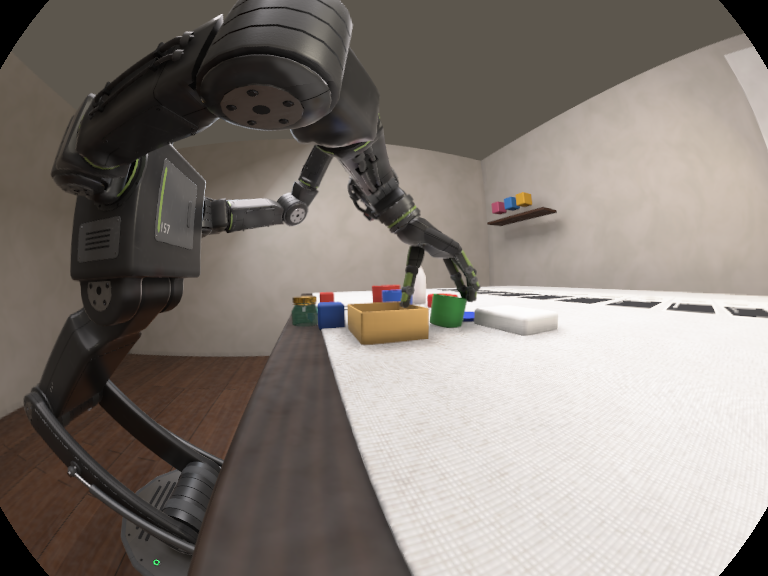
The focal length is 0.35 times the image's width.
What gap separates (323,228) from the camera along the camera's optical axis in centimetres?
288.5

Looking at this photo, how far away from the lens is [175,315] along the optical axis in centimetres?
241.5

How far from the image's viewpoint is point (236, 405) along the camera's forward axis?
4.942 feet

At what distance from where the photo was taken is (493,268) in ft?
11.233

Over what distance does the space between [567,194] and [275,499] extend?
296.7cm

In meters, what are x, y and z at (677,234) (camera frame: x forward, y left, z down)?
(1.066, -2.167, -0.395)

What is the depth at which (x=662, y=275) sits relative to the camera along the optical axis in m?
1.233

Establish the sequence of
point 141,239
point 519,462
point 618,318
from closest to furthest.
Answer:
point 519,462, point 141,239, point 618,318

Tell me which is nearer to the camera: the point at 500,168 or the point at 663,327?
the point at 663,327

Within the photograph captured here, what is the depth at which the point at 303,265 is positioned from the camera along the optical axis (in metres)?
2.838

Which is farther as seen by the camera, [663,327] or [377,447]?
[663,327]

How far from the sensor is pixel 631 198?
1436 mm

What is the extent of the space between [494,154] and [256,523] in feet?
12.978

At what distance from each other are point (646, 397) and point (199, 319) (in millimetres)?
3322

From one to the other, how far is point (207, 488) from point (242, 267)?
2.599m

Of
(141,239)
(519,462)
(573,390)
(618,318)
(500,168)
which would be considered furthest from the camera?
(500,168)

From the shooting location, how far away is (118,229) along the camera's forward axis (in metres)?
0.238

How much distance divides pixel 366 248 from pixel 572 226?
2254 mm

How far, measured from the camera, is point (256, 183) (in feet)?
8.677

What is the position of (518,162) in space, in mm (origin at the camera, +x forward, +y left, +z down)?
(2732, -1650, -1540)

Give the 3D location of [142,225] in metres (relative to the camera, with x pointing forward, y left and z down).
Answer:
(0.269, 0.354, -0.092)

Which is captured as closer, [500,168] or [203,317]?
[203,317]

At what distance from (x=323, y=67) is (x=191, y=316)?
127.74 inches
